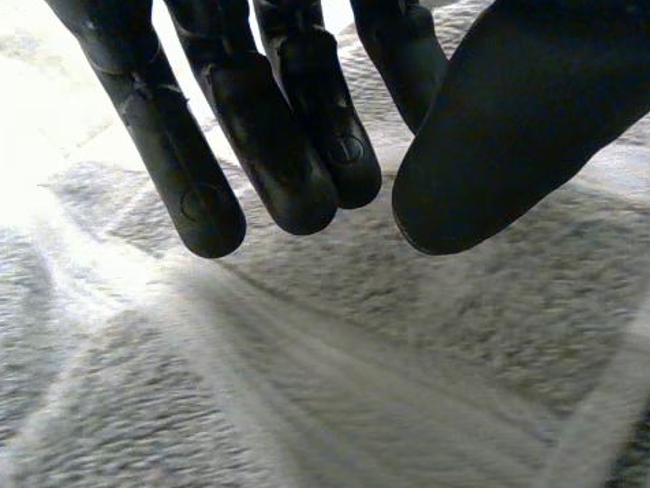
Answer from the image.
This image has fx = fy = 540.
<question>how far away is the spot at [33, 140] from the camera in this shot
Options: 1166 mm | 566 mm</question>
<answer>566 mm</answer>
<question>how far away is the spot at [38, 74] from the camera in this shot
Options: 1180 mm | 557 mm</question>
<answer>557 mm</answer>
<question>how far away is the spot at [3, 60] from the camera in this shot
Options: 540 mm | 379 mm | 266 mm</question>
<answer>540 mm</answer>
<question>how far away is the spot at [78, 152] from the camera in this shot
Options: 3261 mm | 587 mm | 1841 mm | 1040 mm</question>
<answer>587 mm</answer>
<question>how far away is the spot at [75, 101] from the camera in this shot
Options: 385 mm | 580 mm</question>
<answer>580 mm</answer>
